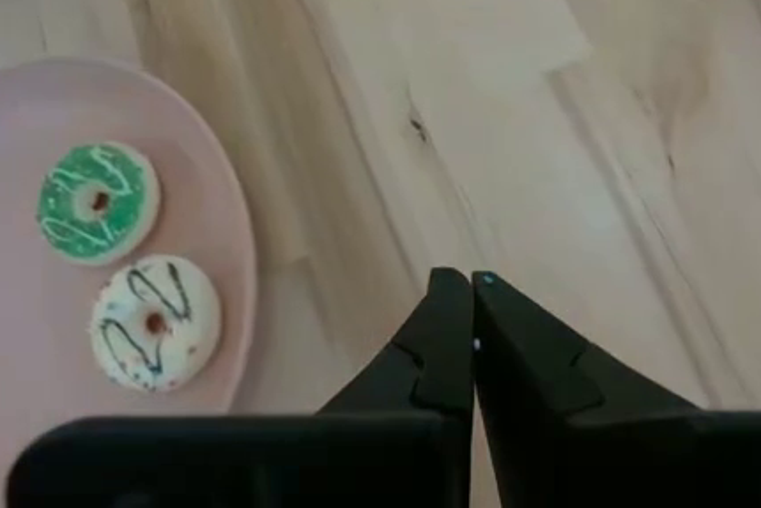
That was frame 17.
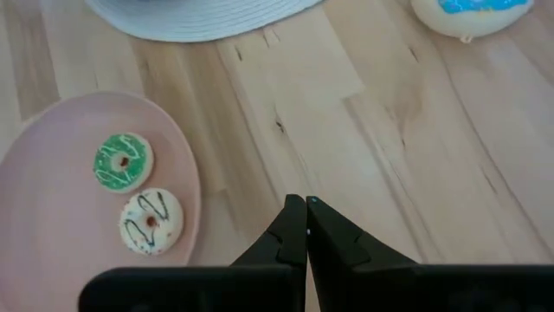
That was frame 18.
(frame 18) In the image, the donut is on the left.
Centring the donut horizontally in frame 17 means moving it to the right.
